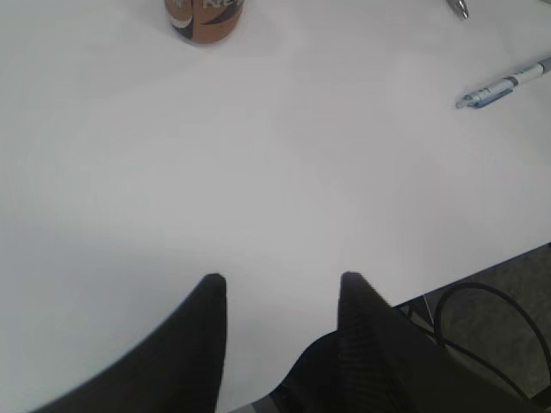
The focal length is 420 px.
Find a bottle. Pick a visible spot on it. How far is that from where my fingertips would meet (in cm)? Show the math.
Where the fingertips would meet: at (284, 303), depth ≈ 12.0 cm
Bottle: at (201, 21), depth ≈ 29.4 cm
Ahead = object depth - fingertip depth = 29.4 - 12.0 = 17.4 cm
Right of the fingertips ≈ -5.4 cm
Down from the fingertips ≈ -15.0 cm
Straight-line distance = √(ahead² + right² + down²) = √(17.4² + (-5.4)² + (-15.0)²) = 23.6 cm
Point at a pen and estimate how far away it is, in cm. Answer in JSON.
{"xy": [480, 98], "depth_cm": 37.0}
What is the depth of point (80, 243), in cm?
29.5
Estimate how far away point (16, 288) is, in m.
0.284
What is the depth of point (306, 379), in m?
0.320
